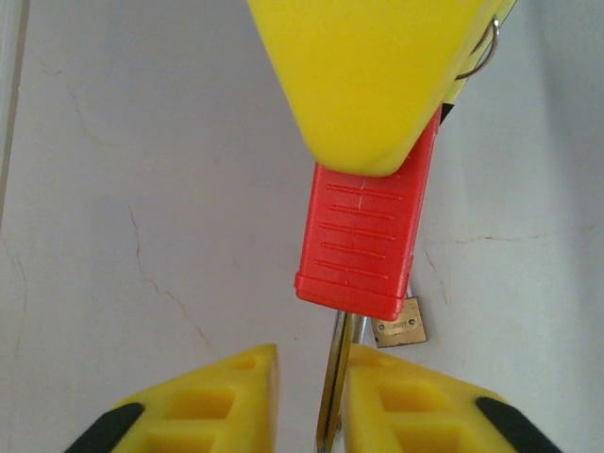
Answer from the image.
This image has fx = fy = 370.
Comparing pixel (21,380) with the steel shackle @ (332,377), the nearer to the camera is the steel shackle @ (332,377).
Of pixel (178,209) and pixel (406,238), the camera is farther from pixel (178,209).
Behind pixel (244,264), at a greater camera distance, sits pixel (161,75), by 2.7 inches.
